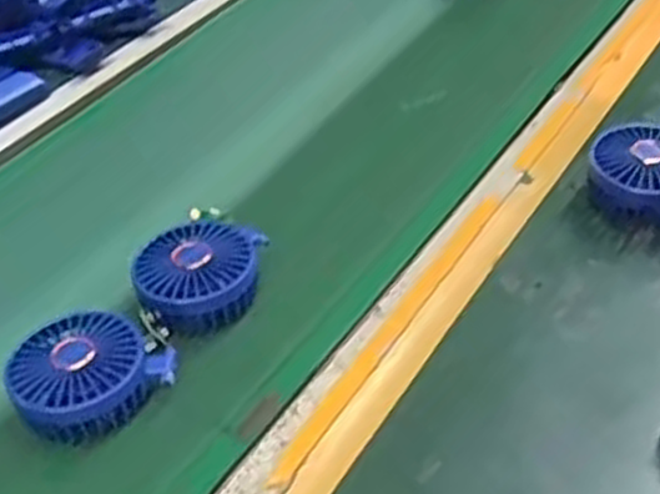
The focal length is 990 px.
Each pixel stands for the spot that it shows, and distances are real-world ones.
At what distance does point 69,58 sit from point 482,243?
0.502 m

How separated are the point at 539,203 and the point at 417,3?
388 mm

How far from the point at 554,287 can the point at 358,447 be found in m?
0.202

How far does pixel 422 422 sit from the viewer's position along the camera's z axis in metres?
0.621

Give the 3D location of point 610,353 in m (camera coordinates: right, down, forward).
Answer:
(0.191, 0.073, 0.664)

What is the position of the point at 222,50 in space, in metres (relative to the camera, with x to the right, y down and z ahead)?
(-0.100, -0.184, 0.928)

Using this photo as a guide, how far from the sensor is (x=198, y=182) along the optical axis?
2.961 feet

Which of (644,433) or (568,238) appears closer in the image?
(644,433)

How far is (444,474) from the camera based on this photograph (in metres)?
0.594

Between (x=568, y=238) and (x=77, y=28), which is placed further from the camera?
(x=77, y=28)

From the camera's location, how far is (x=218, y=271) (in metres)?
0.705

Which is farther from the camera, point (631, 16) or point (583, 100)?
point (631, 16)

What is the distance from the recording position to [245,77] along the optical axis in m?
0.943

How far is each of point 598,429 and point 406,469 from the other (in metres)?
0.124

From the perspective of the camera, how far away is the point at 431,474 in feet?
1.951

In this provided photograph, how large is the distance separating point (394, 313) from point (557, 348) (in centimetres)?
11.3

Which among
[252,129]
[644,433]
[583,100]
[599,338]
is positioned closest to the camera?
[644,433]

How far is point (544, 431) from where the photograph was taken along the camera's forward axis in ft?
2.017

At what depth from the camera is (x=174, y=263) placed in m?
0.710

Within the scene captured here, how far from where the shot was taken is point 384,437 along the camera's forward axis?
0.613m

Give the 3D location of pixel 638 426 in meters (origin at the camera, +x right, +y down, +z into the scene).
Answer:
(0.195, 0.113, 0.618)

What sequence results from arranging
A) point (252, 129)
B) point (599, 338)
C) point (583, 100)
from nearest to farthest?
1. point (599, 338)
2. point (583, 100)
3. point (252, 129)

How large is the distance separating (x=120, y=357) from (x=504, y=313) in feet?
0.860
